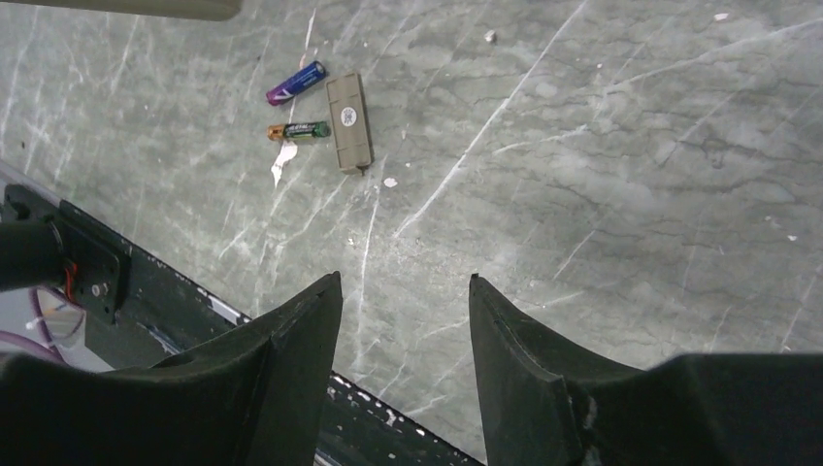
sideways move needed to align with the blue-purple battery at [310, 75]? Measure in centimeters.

left 6.1 cm

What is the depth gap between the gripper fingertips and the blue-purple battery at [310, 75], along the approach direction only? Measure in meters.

around 0.154 m

